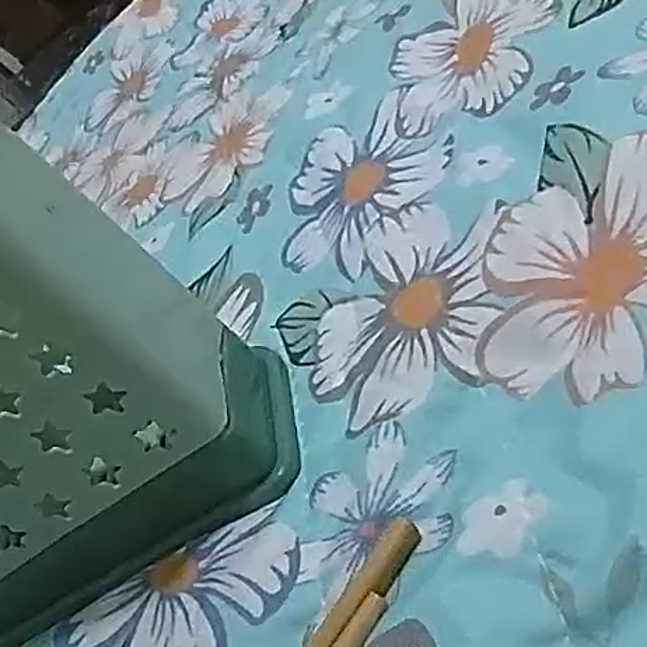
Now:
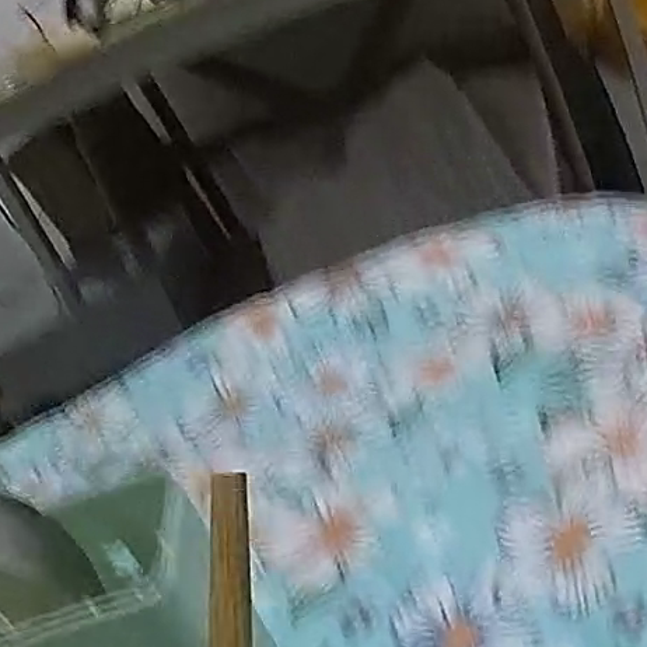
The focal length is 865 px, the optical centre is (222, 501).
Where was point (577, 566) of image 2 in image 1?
[485, 63]
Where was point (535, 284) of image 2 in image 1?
out of view
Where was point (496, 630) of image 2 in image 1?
[403, 157]
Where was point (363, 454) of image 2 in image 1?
[255, 67]
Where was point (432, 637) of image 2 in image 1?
[332, 190]
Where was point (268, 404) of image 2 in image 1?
[164, 69]
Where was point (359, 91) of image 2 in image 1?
out of view
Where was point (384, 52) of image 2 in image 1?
out of view
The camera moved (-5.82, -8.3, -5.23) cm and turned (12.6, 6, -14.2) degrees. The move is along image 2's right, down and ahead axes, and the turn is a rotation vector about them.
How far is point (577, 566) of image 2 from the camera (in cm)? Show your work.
Match in image 1: (485, 63)
Lens distortion: too large to triangulate
Estimated depth ≈ 31.0 cm
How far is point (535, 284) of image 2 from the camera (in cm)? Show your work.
Match in image 1: out of view, so can't triangulate
Estimated depth ≈ 47.5 cm
